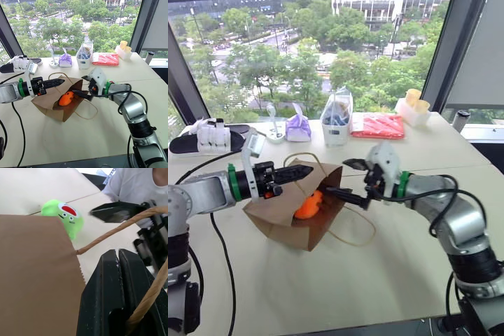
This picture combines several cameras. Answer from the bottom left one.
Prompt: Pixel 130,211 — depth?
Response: 0.196 meters

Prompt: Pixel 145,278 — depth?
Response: 0.066 meters

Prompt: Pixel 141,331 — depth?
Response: 0.057 meters

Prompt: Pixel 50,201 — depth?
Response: 0.375 meters

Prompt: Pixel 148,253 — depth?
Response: 0.200 meters

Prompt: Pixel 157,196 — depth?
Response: 0.745 meters

